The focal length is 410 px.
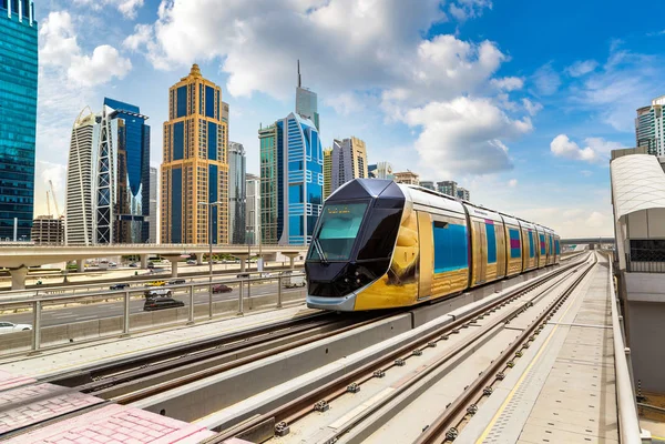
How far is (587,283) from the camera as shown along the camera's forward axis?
27.9m

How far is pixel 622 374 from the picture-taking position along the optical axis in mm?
4910

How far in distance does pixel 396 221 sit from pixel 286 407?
21.7ft

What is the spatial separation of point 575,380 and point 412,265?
203 inches

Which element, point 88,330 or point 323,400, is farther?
point 88,330

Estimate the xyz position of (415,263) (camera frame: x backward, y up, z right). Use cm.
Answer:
(-1209, -121, 240)

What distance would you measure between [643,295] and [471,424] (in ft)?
88.0

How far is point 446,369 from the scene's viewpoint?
8.37 m

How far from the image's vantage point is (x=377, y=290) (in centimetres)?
1097

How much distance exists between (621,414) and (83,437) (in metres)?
5.30

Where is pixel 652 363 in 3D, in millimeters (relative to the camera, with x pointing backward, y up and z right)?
(-24516, -8349, 18891)

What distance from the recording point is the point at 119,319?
979 centimetres

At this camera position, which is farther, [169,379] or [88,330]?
[88,330]

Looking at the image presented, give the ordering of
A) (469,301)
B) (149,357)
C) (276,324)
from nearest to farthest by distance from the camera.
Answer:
1. (149,357)
2. (276,324)
3. (469,301)

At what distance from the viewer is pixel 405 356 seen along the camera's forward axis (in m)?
9.34

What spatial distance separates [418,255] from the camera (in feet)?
40.3

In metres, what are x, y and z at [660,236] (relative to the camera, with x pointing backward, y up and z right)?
(-37.50, -1.35, 29.60)

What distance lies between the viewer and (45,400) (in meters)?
5.60

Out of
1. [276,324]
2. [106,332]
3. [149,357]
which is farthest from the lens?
[276,324]

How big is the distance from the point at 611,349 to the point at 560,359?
171 centimetres

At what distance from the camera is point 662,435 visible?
15180 millimetres

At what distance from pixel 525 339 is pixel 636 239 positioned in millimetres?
33402

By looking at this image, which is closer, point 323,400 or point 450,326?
point 323,400
